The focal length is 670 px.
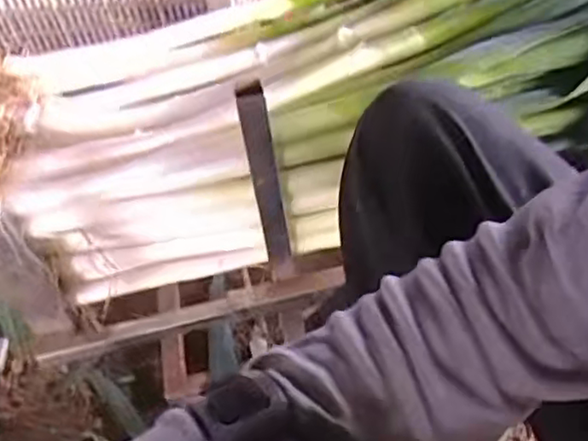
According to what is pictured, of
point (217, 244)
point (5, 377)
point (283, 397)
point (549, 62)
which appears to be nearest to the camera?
point (283, 397)

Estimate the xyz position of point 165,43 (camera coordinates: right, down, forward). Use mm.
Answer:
(-148, -208, 835)

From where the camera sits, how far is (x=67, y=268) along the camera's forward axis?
71.8 cm

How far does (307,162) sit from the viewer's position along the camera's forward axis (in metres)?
0.661

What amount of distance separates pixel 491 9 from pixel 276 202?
284mm

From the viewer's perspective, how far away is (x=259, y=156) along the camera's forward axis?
0.626m

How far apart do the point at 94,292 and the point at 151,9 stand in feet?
2.192

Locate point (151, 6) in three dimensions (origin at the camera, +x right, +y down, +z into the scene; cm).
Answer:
(-24.2, -37.0, 123.2)

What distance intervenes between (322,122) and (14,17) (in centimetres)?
82.2

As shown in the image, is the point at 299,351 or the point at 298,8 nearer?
the point at 299,351

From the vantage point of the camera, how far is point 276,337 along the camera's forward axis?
36.42 inches

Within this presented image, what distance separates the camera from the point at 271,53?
0.724 meters

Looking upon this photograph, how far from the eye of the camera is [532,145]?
0.501 meters

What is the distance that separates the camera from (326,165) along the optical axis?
669 mm

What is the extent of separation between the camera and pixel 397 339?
0.306 metres

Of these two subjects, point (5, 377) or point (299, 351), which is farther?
point (5, 377)

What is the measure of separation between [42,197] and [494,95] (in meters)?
0.435

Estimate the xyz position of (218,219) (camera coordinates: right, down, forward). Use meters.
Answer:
(-0.075, 0.000, 0.712)

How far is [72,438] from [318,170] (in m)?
0.474

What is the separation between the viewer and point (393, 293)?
1.069 ft

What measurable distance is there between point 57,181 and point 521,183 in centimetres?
42.6

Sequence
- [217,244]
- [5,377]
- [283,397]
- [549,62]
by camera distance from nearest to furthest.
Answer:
[283,397]
[549,62]
[217,244]
[5,377]
